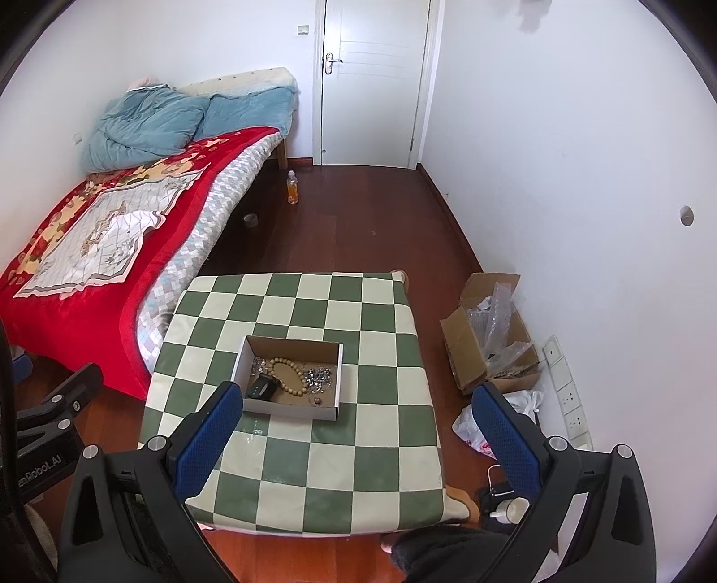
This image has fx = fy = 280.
Am I right that the spot at (374, 171) is closer to the camera than the spot at (137, 192), or not?
=> No
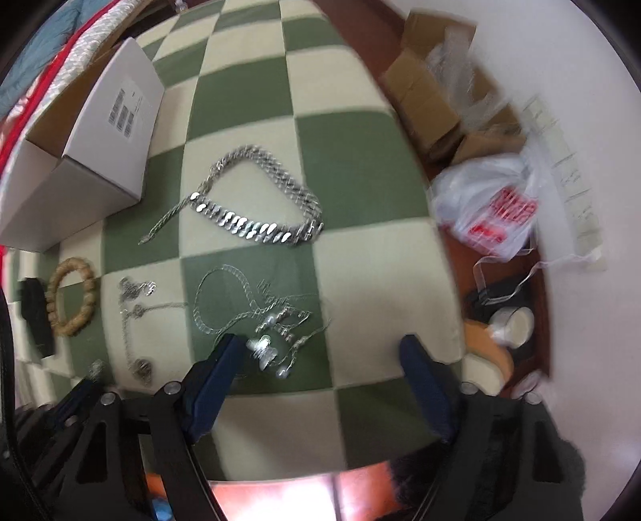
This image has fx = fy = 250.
Am I right that the spot at (141, 142) is closer to the camera than the spot at (457, 126), or not?
=> Yes
